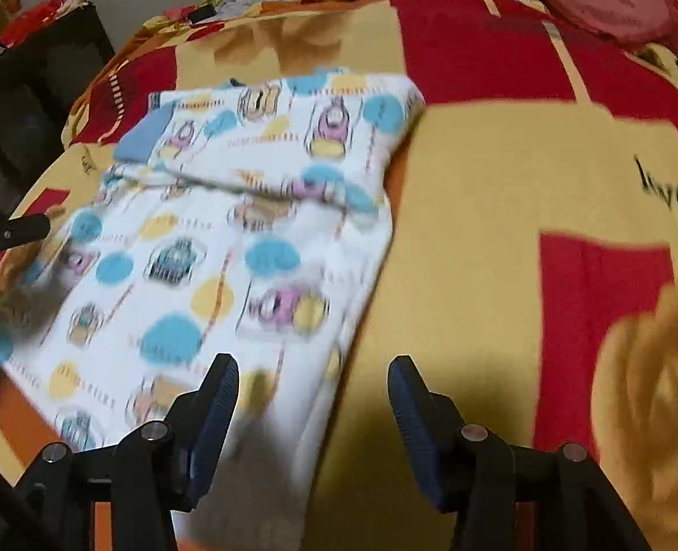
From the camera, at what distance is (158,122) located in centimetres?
25.6

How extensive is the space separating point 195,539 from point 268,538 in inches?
1.14

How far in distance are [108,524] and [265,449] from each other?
10.0 centimetres

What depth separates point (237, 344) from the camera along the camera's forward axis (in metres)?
0.15

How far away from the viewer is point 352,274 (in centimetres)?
16.7

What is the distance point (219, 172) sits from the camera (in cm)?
21.1

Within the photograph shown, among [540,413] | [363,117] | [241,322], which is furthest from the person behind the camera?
[363,117]

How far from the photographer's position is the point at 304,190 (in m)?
0.18

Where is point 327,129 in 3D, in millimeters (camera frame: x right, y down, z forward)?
(-6, -88, 202)

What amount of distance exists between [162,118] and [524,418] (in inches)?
12.95

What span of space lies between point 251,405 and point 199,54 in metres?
0.35

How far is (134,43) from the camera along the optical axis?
57.6cm

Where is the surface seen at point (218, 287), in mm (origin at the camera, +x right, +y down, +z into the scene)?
(-61, 6, 174)

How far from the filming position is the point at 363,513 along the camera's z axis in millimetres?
113

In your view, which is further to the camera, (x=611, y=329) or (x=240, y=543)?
(x=611, y=329)

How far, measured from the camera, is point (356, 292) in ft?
0.53

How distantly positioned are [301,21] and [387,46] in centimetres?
9.0

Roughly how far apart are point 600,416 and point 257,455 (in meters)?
0.14

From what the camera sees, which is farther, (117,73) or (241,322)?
(117,73)

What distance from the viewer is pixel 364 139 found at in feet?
0.63

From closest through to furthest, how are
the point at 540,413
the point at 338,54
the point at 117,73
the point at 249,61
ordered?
1. the point at 540,413
2. the point at 338,54
3. the point at 249,61
4. the point at 117,73

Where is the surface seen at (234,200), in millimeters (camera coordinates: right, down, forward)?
(-66, -47, 214)

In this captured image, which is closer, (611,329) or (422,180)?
(611,329)
